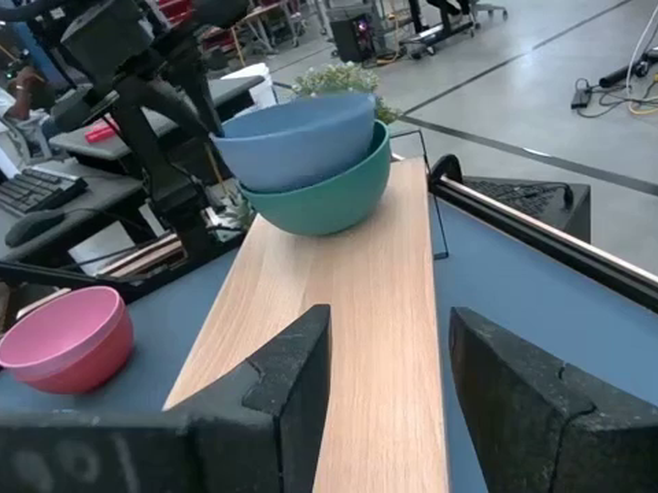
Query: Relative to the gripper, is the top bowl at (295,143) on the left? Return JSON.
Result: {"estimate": true}
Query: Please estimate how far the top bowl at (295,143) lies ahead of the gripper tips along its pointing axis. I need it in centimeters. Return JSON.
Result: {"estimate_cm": 27.3}
